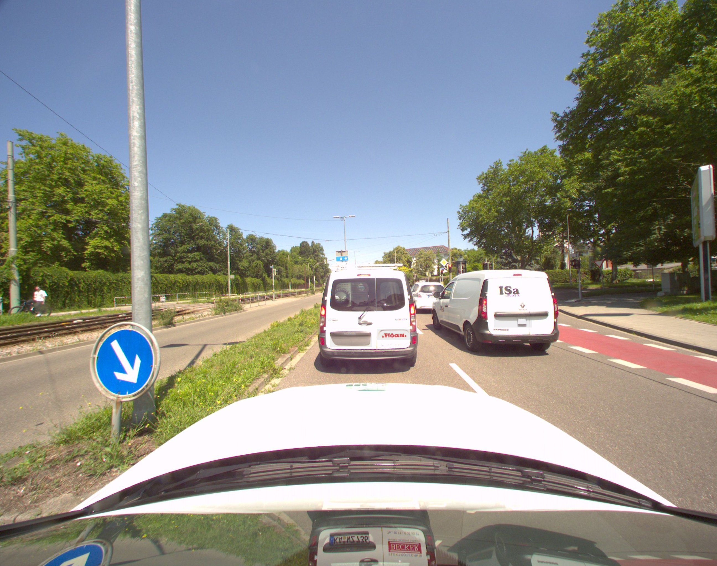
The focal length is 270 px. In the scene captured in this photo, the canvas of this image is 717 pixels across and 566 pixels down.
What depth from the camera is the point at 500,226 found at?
39882mm

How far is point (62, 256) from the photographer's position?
23854 millimetres

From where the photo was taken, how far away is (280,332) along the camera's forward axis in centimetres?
735

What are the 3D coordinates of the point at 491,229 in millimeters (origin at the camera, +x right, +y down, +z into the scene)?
(17393, -7005, 36593)

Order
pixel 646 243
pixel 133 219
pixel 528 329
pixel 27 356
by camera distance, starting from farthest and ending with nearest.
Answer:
pixel 133 219 > pixel 646 243 > pixel 27 356 > pixel 528 329

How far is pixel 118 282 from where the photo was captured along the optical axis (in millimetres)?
23458

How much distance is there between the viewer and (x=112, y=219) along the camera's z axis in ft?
76.1

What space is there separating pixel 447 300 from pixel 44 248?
35676mm

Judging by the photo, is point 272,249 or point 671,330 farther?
point 272,249

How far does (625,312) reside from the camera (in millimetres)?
10654

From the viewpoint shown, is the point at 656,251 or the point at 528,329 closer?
the point at 528,329

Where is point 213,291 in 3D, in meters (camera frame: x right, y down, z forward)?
(-21.40, 1.37, 38.38)

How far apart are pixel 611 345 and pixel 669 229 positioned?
14.3m

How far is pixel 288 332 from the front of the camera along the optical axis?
7226 millimetres

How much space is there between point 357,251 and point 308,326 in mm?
53080

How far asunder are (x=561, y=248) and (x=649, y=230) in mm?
46638

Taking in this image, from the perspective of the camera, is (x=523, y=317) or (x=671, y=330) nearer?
(x=523, y=317)

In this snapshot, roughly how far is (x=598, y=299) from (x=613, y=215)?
6.50 meters

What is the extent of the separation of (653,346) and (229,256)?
154 ft

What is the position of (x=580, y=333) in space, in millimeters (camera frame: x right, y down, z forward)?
(6051, 1447, 7477)

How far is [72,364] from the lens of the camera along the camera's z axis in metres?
5.72

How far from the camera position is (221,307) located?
575 inches

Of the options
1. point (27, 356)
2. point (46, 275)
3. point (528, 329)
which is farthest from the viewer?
point (46, 275)
